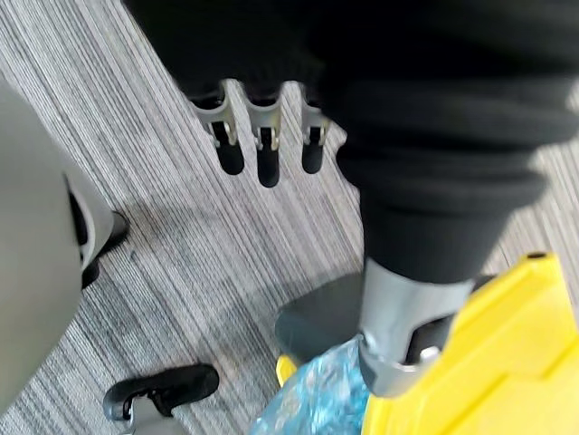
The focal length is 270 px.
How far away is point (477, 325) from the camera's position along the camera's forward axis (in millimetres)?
259

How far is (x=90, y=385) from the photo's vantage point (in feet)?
1.536

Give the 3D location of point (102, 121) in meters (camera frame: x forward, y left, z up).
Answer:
(0.497, 0.354, 0.185)

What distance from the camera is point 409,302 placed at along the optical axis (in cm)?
6.7

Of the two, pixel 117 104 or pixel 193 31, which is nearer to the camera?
pixel 193 31

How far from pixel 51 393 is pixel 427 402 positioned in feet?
1.915

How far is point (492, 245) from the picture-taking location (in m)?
0.060

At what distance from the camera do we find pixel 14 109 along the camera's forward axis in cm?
18.0

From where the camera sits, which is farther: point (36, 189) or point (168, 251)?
point (168, 251)

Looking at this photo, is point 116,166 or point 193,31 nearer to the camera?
point 193,31

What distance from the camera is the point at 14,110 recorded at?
0.584 feet

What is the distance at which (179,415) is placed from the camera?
50.9 cm

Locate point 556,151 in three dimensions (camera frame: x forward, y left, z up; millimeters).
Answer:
(1149, -1083, 304)

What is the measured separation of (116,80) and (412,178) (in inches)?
25.09

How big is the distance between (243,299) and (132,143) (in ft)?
1.199

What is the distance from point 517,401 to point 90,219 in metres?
0.418

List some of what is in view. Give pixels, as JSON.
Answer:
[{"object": "can", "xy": [316, 324]}]

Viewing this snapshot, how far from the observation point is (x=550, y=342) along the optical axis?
26.9 centimetres
